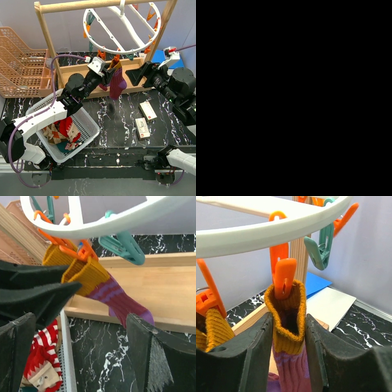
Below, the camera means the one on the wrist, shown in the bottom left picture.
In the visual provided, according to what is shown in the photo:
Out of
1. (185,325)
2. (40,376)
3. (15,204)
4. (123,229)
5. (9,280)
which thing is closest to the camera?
(123,229)

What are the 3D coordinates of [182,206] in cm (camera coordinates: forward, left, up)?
(58.1, -27.2, 28.0)

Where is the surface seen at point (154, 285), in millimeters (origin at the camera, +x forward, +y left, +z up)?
(585, -185, 27)

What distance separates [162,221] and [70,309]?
1.505 ft

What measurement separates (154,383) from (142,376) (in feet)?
0.065

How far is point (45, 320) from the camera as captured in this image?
243 millimetres

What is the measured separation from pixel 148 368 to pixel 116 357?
1.468ft

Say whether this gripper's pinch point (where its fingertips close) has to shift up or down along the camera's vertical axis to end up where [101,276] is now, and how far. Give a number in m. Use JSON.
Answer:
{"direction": "up", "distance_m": 0.042}

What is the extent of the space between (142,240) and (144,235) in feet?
0.079

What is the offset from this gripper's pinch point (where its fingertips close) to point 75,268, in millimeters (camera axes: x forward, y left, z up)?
(85, 14, 53)

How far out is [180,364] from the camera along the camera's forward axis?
6.3 cm

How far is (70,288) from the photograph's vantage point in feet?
0.746

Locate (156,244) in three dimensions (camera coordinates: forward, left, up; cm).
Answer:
(68.0, -22.2, 18.6)

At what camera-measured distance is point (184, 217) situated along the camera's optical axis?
610 mm

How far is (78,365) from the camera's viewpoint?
1.804ft

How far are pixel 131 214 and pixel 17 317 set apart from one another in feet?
0.569

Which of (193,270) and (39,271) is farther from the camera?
(193,270)

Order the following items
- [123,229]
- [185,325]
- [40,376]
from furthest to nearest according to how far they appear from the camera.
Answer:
1. [40,376]
2. [185,325]
3. [123,229]

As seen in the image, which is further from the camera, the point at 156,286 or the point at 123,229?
the point at 156,286

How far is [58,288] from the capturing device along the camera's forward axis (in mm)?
219

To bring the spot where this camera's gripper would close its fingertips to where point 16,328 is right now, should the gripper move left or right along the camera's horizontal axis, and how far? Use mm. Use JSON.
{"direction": "left", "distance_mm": 35}

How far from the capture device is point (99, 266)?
23.0 cm

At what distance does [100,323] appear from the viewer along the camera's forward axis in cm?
59.9

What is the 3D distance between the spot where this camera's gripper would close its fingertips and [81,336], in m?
0.471

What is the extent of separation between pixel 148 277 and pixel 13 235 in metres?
0.432

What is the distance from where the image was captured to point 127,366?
1.618 feet

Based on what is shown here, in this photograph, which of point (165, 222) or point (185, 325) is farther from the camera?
point (165, 222)
